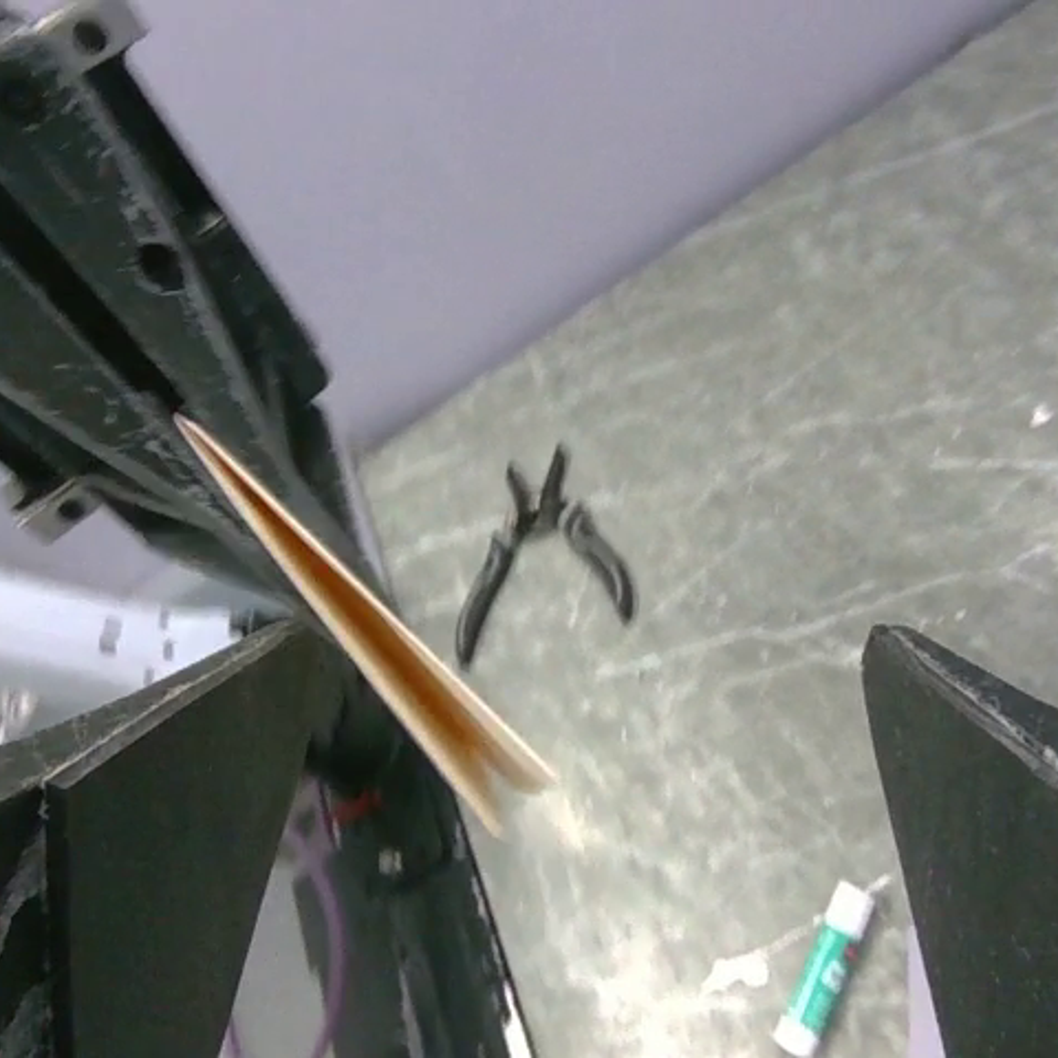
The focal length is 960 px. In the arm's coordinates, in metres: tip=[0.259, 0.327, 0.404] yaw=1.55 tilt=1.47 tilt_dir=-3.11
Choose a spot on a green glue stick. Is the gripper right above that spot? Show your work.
Green glue stick: pixel (854, 904)
Spot straight below the gripper: (965, 985)
Gap right in the picture ≈ -0.044 m
Gap up in the picture ≈ 0.037 m
Picture right, in the arm's axes = (cos(yaw), sin(yaw)) = (cos(1.55), sin(1.55)) = (0.021, 1.000)
Picture up, in the arm's axes = (-sin(yaw), cos(yaw)) = (-1.000, 0.021)
Move = gap right * picture right + gap up * picture up = -0.044 * (0.021, 1.000) + 0.037 * (-1.000, 0.021) = (-0.038, -0.043) m
New position = tip + move = (0.259, 0.327) + (-0.038, -0.043) = (0.221, 0.284) m
Distance to move = sqrt((-0.038)^2 + (-0.043)^2) = 0.057 m
Lined up (within 0.02 m)? 0.057 >= 0.02, so no
